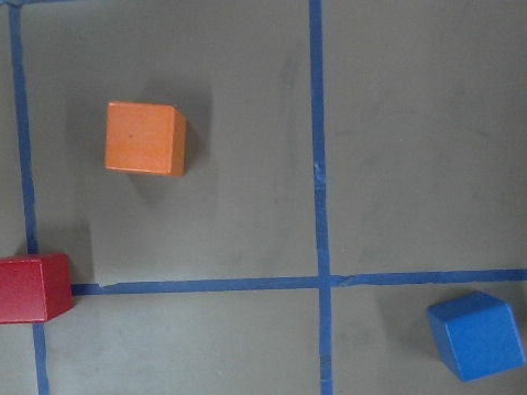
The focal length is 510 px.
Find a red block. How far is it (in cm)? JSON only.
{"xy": [25, 288], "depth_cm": 38.4}
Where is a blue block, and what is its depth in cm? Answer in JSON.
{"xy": [475, 332], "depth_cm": 37.4}
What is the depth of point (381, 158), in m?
0.410
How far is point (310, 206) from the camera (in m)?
0.417
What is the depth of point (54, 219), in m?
0.428
